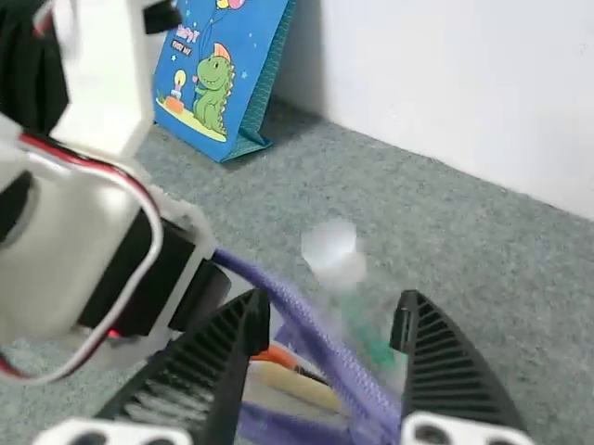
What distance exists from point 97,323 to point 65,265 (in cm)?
1.9

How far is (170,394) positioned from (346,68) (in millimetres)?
492

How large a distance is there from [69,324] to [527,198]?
44.2 cm

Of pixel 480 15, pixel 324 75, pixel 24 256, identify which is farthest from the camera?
pixel 324 75

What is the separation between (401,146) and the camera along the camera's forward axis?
0.525 metres

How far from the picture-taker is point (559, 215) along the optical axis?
0.418 metres

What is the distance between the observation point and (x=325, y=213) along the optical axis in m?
0.454

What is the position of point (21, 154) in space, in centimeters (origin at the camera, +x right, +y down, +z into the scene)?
(-7.1, -1.7, 10.5)

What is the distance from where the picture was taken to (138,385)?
8.2cm

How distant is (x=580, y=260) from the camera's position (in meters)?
0.377

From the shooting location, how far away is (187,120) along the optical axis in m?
0.571

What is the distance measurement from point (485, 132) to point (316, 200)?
19.2 centimetres

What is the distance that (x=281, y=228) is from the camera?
1.460 feet

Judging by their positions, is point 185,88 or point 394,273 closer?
point 394,273

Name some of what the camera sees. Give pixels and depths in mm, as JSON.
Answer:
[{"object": "white wall", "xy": [464, 83], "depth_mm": 424}, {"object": "blue gift bag", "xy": [217, 69], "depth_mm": 534}]

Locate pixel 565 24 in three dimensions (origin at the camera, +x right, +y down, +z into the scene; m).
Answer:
(0.209, -0.161, 0.337)

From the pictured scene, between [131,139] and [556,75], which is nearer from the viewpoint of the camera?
[131,139]

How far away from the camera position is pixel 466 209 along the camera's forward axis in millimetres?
436
